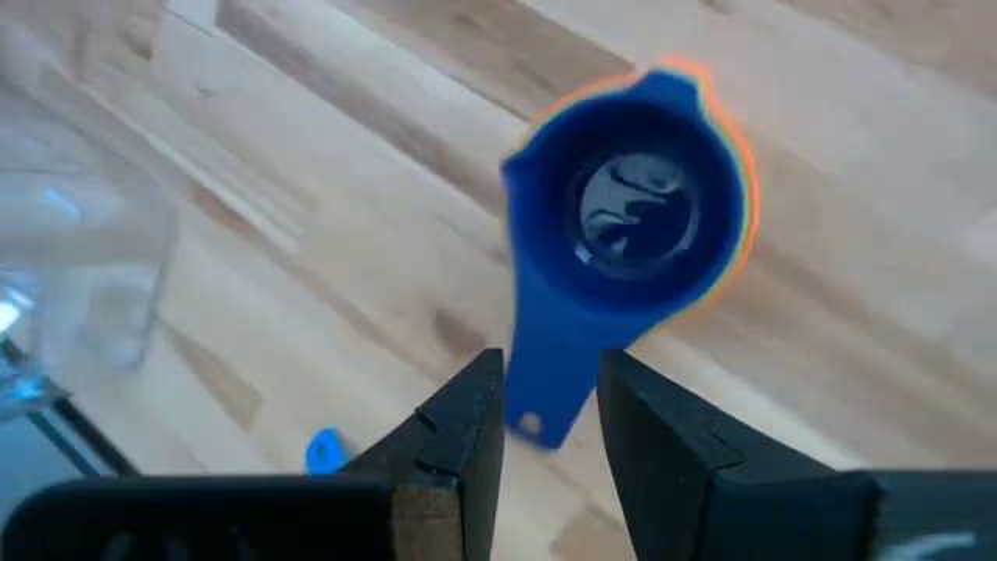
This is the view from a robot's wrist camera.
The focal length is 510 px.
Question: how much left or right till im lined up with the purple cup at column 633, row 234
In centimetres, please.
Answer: Around 3.9cm to the right.

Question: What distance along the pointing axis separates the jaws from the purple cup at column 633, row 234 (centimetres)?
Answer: Approx. 10.4cm.

